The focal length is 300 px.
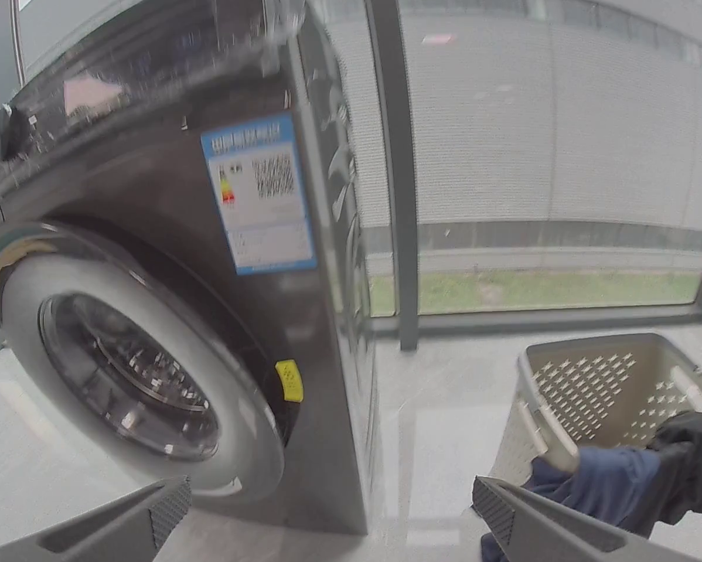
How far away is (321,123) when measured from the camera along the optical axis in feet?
0.75

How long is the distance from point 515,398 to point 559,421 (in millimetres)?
247

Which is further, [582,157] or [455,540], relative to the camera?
[582,157]

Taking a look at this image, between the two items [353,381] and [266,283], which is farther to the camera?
[353,381]

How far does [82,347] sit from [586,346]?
0.88 m

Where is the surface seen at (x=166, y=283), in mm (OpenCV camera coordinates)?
(-139, -2, 207)

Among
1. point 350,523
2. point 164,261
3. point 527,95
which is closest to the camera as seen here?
point 164,261

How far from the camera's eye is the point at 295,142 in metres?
0.19

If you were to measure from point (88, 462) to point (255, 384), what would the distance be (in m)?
0.99

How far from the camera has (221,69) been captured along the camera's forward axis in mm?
165

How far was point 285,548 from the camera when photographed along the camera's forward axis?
0.48 meters

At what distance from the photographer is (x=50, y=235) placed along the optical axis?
0.624ft

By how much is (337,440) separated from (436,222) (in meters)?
0.85

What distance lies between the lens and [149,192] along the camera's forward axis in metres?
0.21

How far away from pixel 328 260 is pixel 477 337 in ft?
3.31

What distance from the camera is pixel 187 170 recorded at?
8.01 inches

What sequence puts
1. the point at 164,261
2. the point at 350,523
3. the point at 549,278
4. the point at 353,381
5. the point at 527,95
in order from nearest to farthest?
the point at 164,261, the point at 353,381, the point at 350,523, the point at 527,95, the point at 549,278

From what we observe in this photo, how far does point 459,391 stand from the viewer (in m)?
0.86

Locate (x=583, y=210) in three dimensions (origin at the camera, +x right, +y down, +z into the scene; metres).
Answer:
(0.824, -0.272, 0.949)

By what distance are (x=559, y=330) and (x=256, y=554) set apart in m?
1.23

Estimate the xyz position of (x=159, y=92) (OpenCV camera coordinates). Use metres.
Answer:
(-0.127, -0.135, 0.171)

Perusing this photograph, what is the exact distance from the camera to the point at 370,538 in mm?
497
